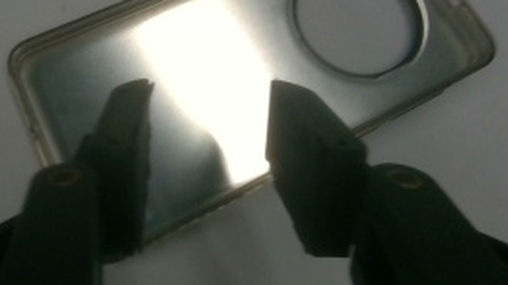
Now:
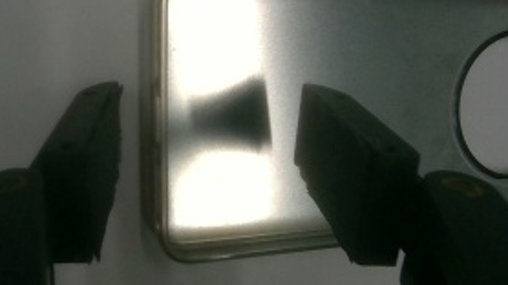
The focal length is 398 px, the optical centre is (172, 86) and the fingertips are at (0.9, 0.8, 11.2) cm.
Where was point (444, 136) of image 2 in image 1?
[308, 64]
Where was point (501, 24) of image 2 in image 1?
out of view
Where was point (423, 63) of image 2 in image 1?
[258, 20]
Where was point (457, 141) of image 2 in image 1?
[323, 64]
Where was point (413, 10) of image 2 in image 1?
out of view
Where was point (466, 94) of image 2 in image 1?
[308, 27]
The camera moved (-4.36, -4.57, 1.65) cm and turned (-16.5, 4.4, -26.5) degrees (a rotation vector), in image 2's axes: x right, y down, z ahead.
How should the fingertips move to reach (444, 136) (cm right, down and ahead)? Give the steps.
In image 1: (308, 64)
Lens distortion: small
Without the rotation = (308, 64) rotated by (16.5, -4.4, 26.5) degrees = (301, 9)
Disparity in x = 301 − 444 = -143 px
Pixels from centre = 301 − 172 = 129 px
Depth = (focal length × move right − pixels from centre × move ahead) / disparity = (398 × (-4.36) − 129 × 1.65) / (-143) = (-1735.28 − 212.85) / (-143) = -1948.13 / (-143) = 13.6 cm
Right of the camera = (x − centre x) × depth / focal length = (444 − 172) × 13.6 / 398 = 9.3 cm
Down from the camera = (y − centre y) × depth / focal length = (136 − 86) × 13.6 / 398 = 1.7 cm
From the fingertips = (right, down, depth) − fingertips = (9.3, 1.7, 13.6) − (0.9, 0.8, 11.2) = (8.4, 0.9, 2.4) cm
Between the fingers? no
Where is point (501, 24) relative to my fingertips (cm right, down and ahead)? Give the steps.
In image 1: out of view, so can't triangulate
Depth ≈ 13.6 cm
Right of the camera ≈ 11.4 cm
Down from the camera ≈ -2.1 cm
From the fingertips = (right, down, depth) − fingertips = (11.4, -2.1, 13.6) − (0.9, 0.8, 11.2) = (10.5, -2.9, 2.4) cm
Between the fingers? no
